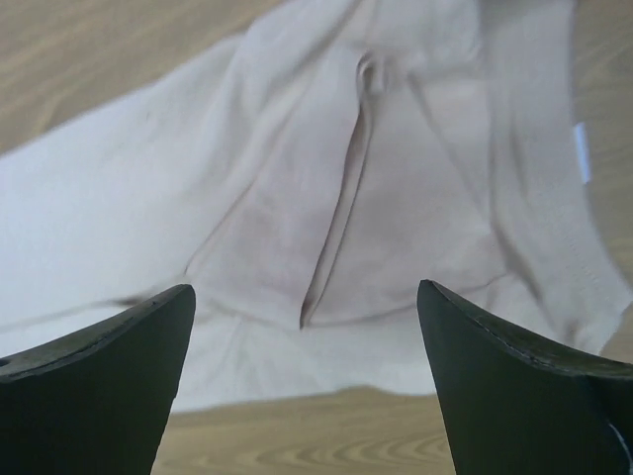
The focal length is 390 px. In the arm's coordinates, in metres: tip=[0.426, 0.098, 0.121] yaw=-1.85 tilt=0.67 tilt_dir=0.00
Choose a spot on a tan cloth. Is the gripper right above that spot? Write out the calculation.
Tan cloth: at (354, 150)
Where the gripper would land: (343, 237)
Offset right in the image: about 0.006 m
Offset up in the image: about 0.051 m
Image right, in the arm's axes = (cos(yaw), sin(yaw)) = (cos(-1.85), sin(-1.85)) = (-0.276, -0.961)
Image up, in the arm's axes = (-sin(yaw), cos(yaw)) = (0.961, -0.276)
Move = offset right * image right + offset up * image up = 0.006 * (-0.276, -0.961) + 0.051 * (0.961, -0.276) = (0.047, -0.020) m
New position = tip + move = (0.426, 0.098) + (0.047, -0.020) = (0.473, 0.078) m
Distance to move = sqrt(0.047^2 + (-0.020)^2) = 0.051 m
Lined up (within 0.02 m)? 0.051 >= 0.02, so no
